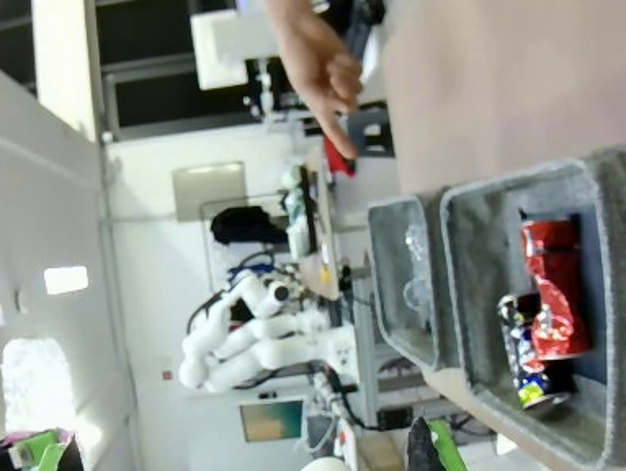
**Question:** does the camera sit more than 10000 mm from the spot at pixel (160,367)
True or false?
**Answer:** false

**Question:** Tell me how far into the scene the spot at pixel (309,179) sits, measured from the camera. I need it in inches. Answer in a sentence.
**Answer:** The camera is separated from the spot at pixel (309,179) by 94.4 in.

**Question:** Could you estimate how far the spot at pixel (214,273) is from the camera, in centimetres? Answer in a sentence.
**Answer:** The spot at pixel (214,273) lies at roughly 577.0 cm from the camera.

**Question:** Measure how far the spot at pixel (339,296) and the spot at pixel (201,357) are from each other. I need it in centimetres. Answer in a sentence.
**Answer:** The straight-line distance between the spot at pixel (339,296) and the spot at pixel (201,357) is 73.9 cm.

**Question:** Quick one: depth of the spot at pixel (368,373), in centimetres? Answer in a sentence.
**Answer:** From where the picture was taken, the spot at pixel (368,373) is about 223.9 cm away.

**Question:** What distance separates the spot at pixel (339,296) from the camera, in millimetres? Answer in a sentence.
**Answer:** The spot at pixel (339,296) appears at a camera distance of 2262 mm.

